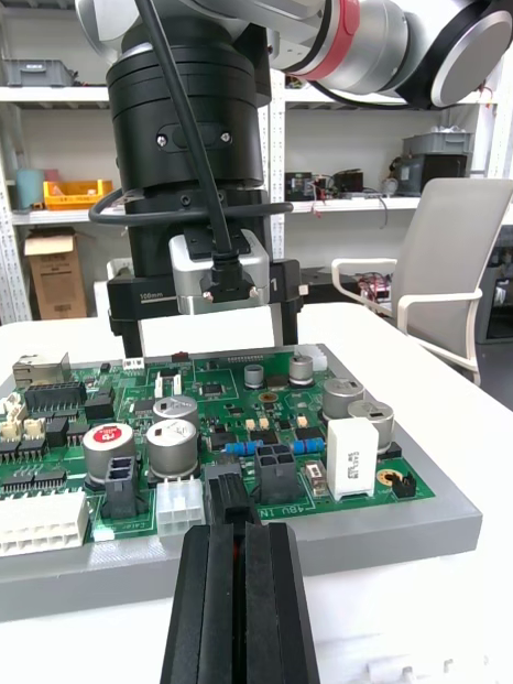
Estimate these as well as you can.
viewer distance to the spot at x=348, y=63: 13 inches
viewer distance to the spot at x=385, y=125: 112 inches
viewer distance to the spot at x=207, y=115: 10 inches
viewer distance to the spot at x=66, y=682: 5 inches
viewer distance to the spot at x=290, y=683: 3 inches
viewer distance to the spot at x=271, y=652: 3 inches
